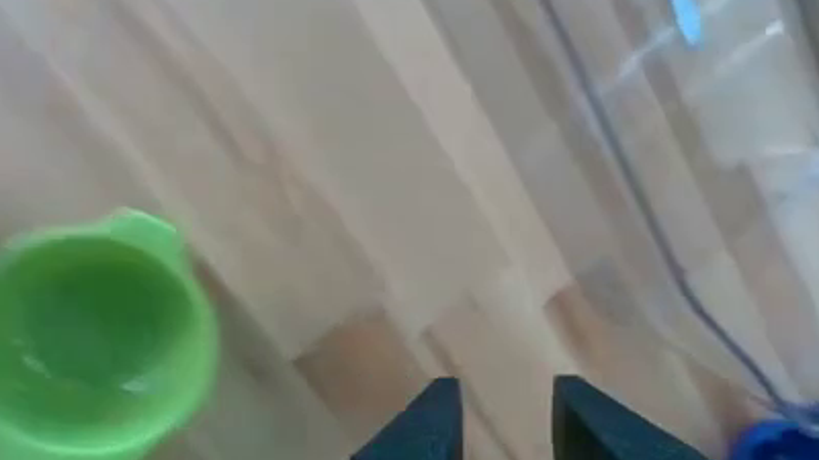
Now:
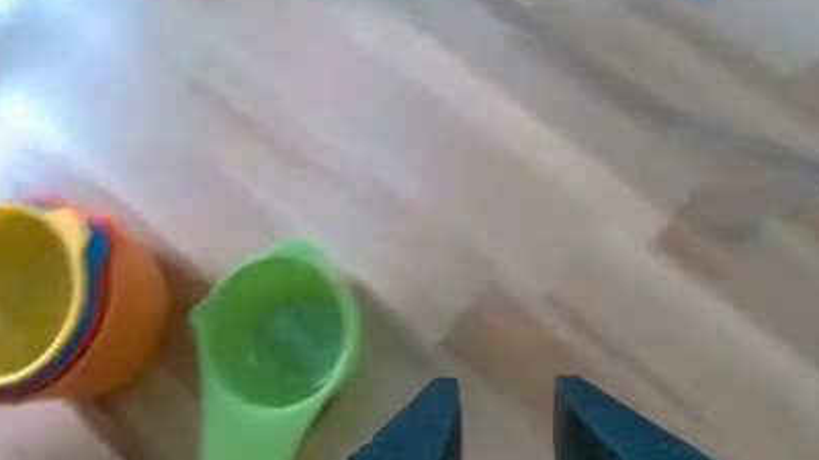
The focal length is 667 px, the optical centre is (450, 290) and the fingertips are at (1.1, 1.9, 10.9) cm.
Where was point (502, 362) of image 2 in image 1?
[361, 395]
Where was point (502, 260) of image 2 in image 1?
[393, 280]
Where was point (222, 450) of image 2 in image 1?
out of view
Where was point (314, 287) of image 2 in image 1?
[149, 276]
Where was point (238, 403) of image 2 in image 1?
[8, 428]
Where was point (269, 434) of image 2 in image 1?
out of view
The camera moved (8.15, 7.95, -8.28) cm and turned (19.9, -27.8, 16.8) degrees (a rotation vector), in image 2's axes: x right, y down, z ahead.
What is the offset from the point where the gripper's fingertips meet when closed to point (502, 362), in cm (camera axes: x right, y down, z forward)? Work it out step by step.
Same point in image 1: (361, 395)
Lens distortion: small
With the camera's turn undone = (361, 395) rotated by (-19.9, 27.8, -16.8) degrees = (789, 650)
Parallax in y = 650 − 362 = 288 px
Pixels from centre = 650 − 290 = 360 px
Depth = (focal length × move down − pixels from centre × move ahead) / parallax = (667 × 7.95 − 360 × (-8.28)) / 288 = (5302.65 − (-2980.8)) / 288 = 8283.45 / 288 = 28.8 cm
Right of the camera = (x − centre x) × depth / focal length = (502 − 450) × 28.8 / 667 = 2.2 cm
Down from the camera = (y − centre y) × depth / focal length = (362 − 290) × 28.8 / 667 = 3.1 cm
Offset = (right, down, depth) − fingertips = (2.2, 3.1, 28.8) − (1.1, 1.9, 10.9) = (1.1, 1.2, 17.9) cm
If I closed now, would that point be between the fingertips? no
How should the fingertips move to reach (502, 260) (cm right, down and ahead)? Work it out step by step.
Same point in image 1: (393, 280)
Lens distortion: small
With the camera's turn undone = (393, 280) rotated by (-19.9, 27.8, -16.8) degrees = (776, 498)
Parallax in x = 776 − 502 = 274 px
Pixels from centre = 776 − 450 = 326 px
Depth = (focal length × move right − pixels from centre × move ahead) / parallax = (667 × 8.15 − 326 × (-8.28)) / 274 = (5436.05 − (-2699.28)) / 274 = 8135.33 / 274 = 29.7 cm
Right of the camera = (x − centre x) × depth / focal length = (502 − 450) × 29.7 / 667 = 2.3 cm
Down from the camera = (y − centre y) × depth / focal length = (260 − 290) × 29.7 / 667 = -1.3 cm
Offset = (right, down, depth) − fingertips = (2.3, -1.3, 29.7) − (1.1, 1.9, 10.9) = (1.2, -3.2, 18.8) cm
If I closed now, would that point be between the fingertips? no
